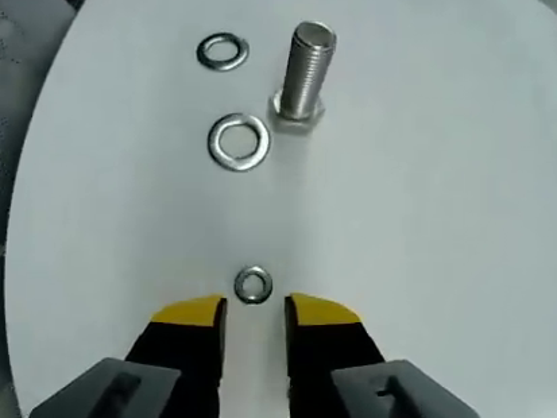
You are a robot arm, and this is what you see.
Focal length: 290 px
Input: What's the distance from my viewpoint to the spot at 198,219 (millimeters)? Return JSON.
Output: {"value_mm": 150}
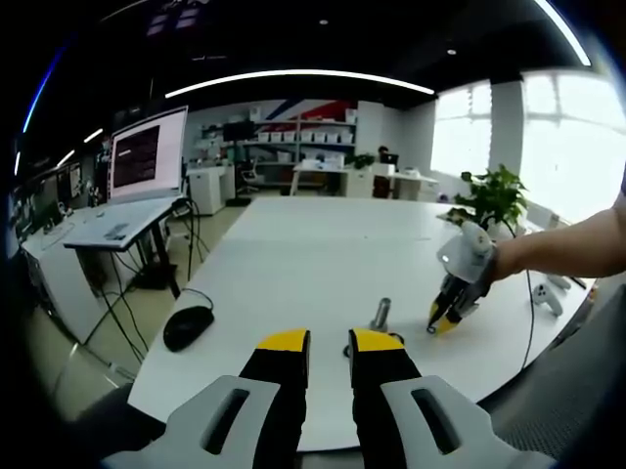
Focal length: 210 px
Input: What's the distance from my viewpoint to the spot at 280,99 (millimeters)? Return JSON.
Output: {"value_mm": 4435}
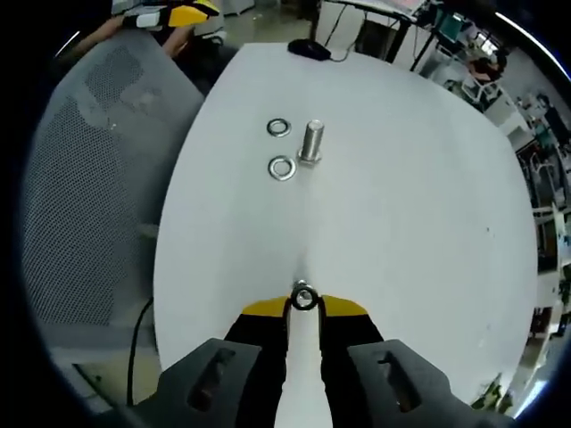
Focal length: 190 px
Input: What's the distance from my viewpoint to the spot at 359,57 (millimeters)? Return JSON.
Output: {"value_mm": 364}
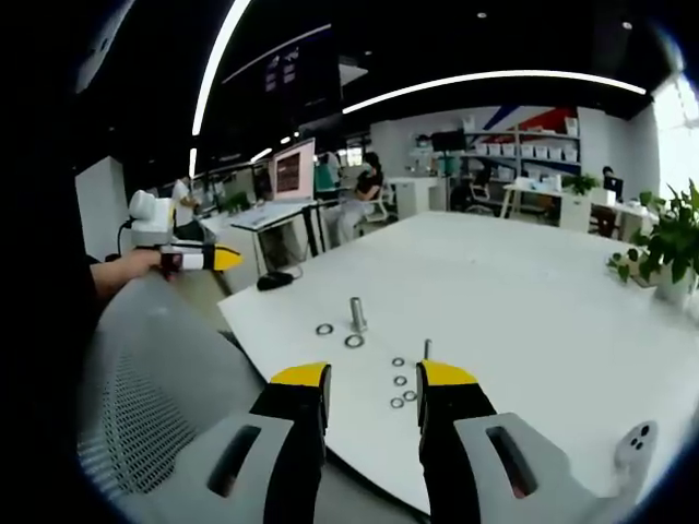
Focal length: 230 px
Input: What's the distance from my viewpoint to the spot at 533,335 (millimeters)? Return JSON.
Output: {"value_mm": 316}
